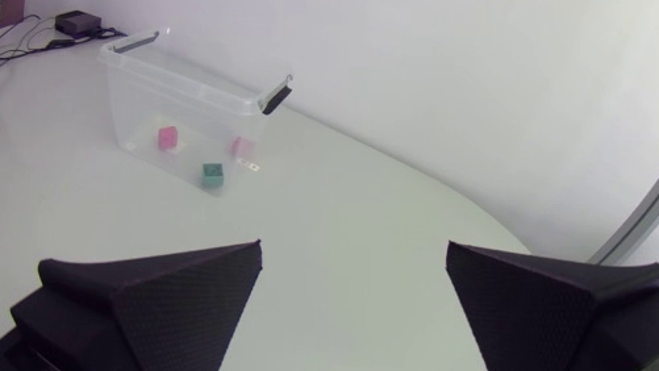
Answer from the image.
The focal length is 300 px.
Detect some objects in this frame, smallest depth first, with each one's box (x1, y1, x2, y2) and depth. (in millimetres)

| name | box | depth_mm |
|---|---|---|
| clear plastic box | [100, 29, 292, 195] | 324 |
| pink cube | [158, 126, 178, 151] | 359 |
| teal cube | [201, 163, 224, 188] | 393 |

